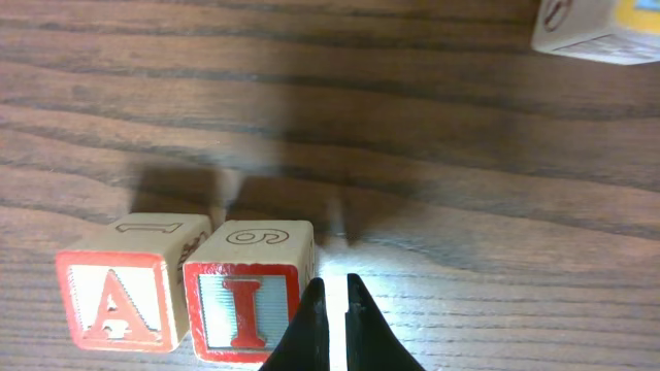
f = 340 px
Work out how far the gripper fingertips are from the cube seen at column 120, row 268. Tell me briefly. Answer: Measured from the fingertips, the cube seen at column 120, row 268 is 5.5 cm away.
